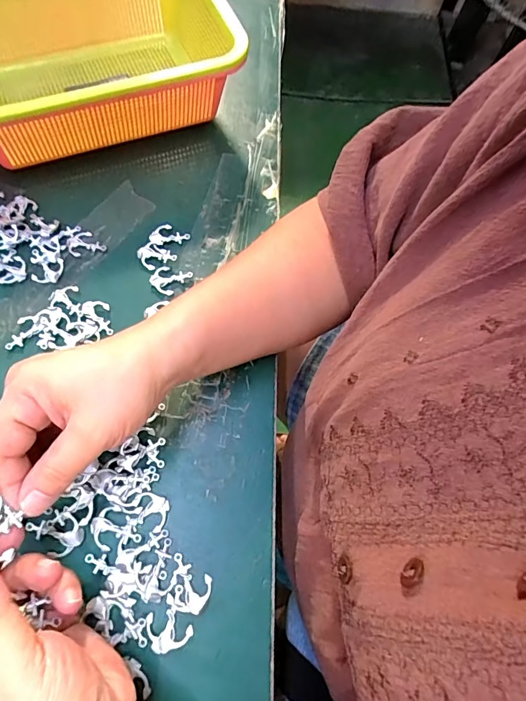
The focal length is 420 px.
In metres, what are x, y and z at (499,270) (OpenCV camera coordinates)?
(0.094, -0.032, 0.178)

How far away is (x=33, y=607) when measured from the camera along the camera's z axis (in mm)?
202

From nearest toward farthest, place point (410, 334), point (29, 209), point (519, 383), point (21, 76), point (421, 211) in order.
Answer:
1. point (519, 383)
2. point (410, 334)
3. point (421, 211)
4. point (29, 209)
5. point (21, 76)

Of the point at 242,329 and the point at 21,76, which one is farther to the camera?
the point at 21,76

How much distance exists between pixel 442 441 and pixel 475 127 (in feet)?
0.47

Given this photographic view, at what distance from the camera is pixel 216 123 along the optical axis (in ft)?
1.44

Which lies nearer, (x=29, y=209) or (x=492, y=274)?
(x=492, y=274)

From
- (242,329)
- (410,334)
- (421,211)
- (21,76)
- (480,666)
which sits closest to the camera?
(480,666)

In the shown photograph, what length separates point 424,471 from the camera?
18.7 centimetres

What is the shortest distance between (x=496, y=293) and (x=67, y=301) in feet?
0.96

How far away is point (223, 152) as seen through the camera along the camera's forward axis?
42.0 centimetres

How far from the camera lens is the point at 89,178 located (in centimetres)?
38.7

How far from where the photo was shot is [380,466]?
20.1 cm

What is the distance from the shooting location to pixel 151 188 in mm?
390

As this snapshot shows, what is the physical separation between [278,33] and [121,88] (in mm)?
265

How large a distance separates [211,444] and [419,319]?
0.17 meters

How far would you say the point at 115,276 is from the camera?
0.35 metres

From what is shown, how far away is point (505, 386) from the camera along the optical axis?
0.553 feet

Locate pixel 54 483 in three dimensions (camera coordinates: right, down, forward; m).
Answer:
(-0.107, 0.068, 0.207)

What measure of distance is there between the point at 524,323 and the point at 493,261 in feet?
0.10

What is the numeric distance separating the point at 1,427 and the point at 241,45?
1.164 feet

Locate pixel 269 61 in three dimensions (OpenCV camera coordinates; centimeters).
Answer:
(0.6, -33.0, 49.1)
